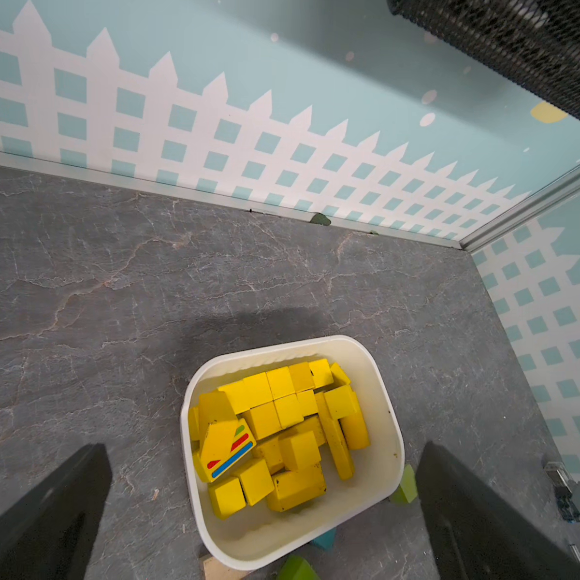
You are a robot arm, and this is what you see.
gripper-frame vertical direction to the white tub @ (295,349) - down
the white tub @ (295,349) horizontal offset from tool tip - 39 mm right
